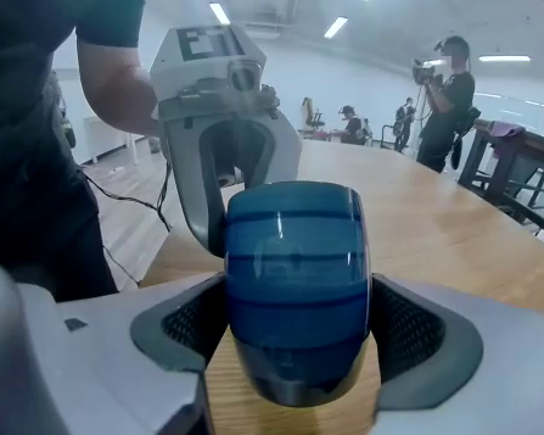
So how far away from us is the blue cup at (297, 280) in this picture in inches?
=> 3.2 in
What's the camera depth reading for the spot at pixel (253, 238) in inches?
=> 2.9 in
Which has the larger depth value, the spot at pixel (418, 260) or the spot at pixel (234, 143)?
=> the spot at pixel (418, 260)
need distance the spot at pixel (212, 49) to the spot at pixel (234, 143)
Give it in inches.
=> 3.2 in
